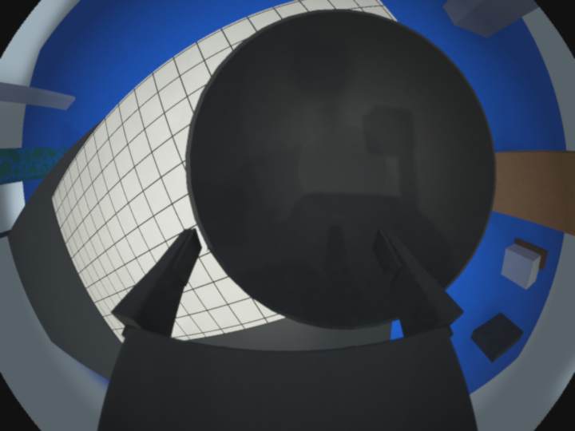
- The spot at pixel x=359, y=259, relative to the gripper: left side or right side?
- Right
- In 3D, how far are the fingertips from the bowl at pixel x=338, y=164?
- 8.7 centimeters
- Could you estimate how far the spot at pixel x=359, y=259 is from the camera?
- 15.6 centimeters
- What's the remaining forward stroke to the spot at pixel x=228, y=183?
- 3.0 centimeters
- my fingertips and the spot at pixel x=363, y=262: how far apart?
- 7.6 centimeters
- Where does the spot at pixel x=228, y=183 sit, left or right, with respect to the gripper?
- Left
